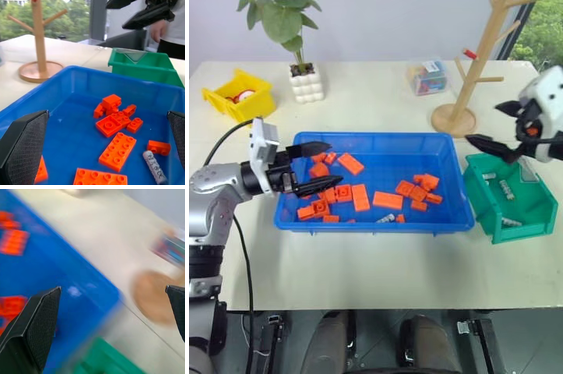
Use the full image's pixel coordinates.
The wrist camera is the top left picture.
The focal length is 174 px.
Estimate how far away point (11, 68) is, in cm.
50.0
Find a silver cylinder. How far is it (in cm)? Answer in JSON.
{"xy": [154, 167], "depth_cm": 21.7}
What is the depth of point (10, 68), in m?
0.503
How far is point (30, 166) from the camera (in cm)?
7.3
